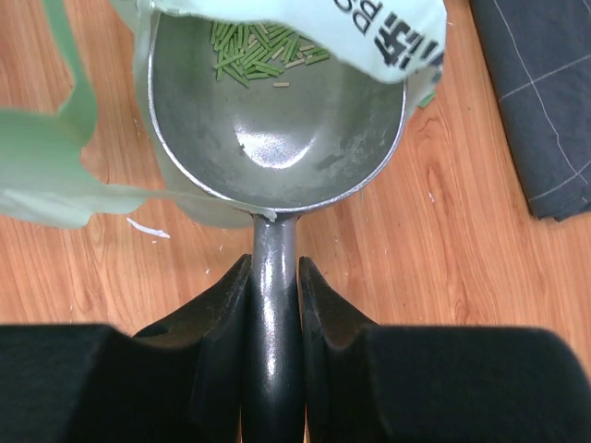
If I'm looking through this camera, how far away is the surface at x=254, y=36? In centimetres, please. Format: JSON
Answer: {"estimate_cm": 13.7}
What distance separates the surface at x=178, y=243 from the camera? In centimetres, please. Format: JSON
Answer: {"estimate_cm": 27.5}
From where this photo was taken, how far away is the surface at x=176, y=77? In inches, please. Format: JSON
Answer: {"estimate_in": 4.7}
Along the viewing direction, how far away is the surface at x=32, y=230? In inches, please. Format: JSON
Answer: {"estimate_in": 10.0}
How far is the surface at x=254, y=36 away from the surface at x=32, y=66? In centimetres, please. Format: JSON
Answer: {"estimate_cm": 21.4}
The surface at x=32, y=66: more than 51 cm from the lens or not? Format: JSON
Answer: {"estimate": false}
